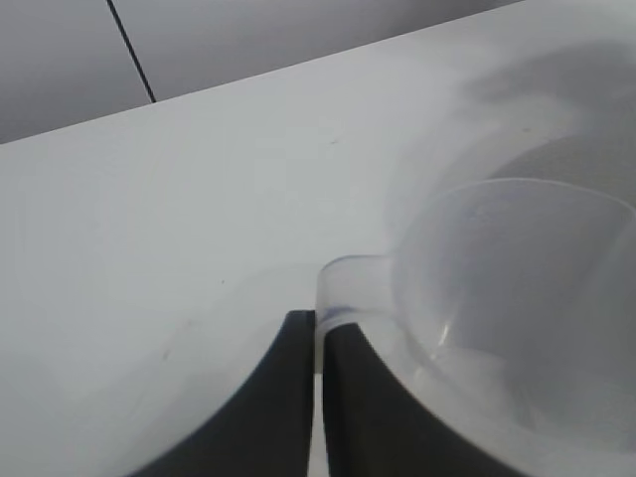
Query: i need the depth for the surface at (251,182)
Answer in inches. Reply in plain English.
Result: The distance between the lens and the surface at (251,182) is 12 inches.
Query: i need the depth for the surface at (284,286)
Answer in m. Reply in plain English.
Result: The surface at (284,286) appears at a camera distance of 0.23 metres.
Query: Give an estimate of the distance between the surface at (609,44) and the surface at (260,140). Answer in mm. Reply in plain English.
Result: A string stretched from the surface at (609,44) to the surface at (260,140) would measure 235 millimetres.
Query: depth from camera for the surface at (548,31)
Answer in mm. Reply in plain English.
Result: Relative to the camera, the surface at (548,31) sits at a depth of 363 millimetres.
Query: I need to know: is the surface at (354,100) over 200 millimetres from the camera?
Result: yes
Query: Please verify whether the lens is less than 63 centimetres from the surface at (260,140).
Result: yes
